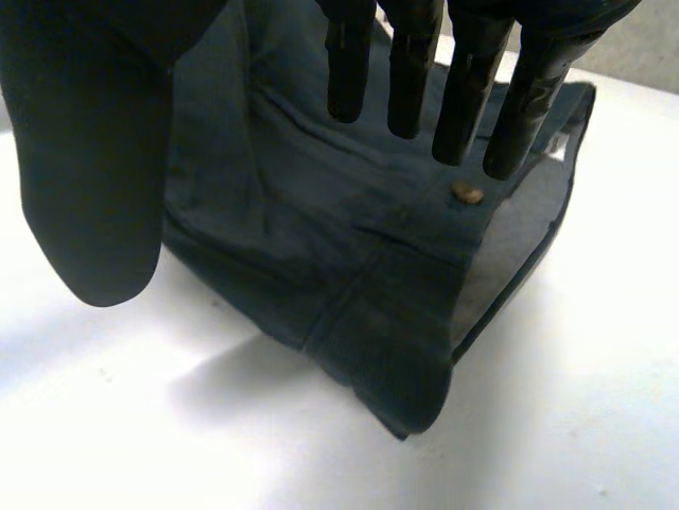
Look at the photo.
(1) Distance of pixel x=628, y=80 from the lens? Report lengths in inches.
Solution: 23.3
